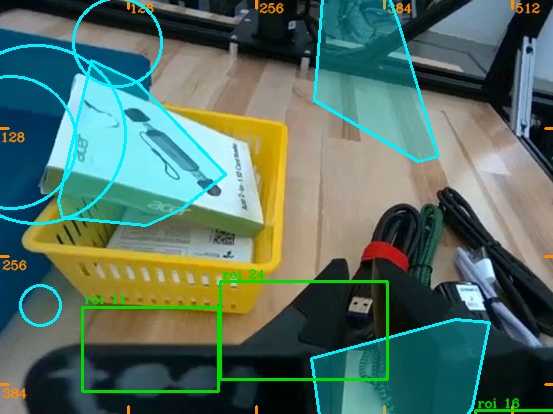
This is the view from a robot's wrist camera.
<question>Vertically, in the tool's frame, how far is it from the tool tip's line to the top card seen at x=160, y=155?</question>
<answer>Just 1.1 cm up.</answer>
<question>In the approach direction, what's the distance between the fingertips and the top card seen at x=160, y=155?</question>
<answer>Estimated 11.7 cm.</answer>
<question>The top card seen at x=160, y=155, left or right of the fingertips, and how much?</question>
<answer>From here, 10.9 cm to the left.</answer>
